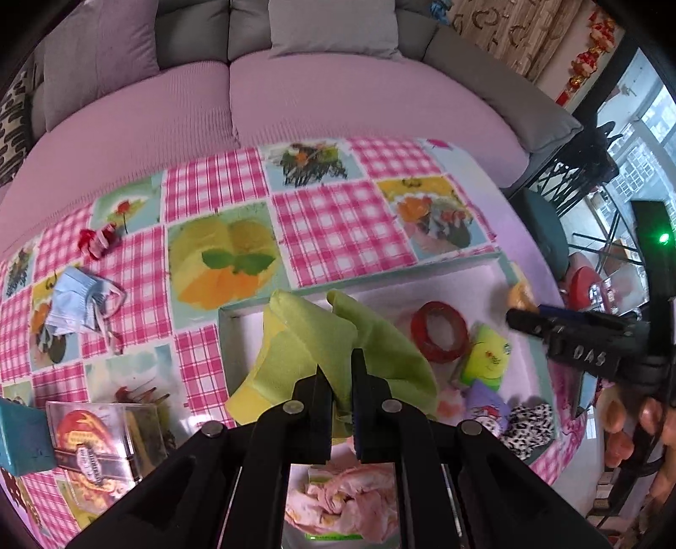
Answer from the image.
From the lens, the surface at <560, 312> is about 171 mm away.
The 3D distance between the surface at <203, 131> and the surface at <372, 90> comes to 349 mm.
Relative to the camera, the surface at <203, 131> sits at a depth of 324 mm.
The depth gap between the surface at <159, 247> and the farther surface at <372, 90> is 204 mm.
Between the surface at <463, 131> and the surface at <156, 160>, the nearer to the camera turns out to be the surface at <156, 160>.
